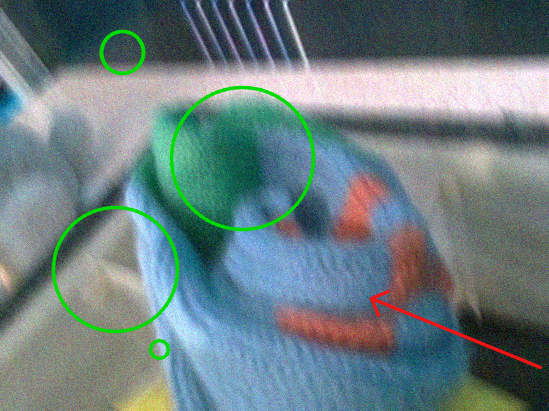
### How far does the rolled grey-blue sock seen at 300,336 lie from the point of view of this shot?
5.9 centimeters

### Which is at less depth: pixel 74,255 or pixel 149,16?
pixel 74,255

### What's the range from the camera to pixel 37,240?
36.1 centimeters

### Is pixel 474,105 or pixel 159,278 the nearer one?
pixel 159,278

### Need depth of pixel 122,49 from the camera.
56.9 centimeters

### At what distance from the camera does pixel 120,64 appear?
59.3 centimeters

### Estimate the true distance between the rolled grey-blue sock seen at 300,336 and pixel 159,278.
2.3 centimeters

